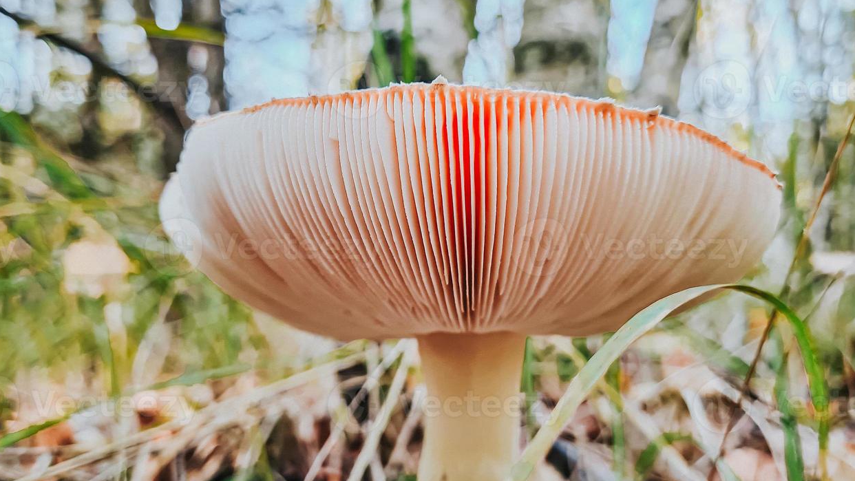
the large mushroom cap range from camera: 12.2 centimeters.
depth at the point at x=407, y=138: 11.1 centimeters.
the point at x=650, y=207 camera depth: 11.8 centimeters.
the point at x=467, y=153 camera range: 11.4 centimeters.
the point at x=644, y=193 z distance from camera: 11.6 centimeters.
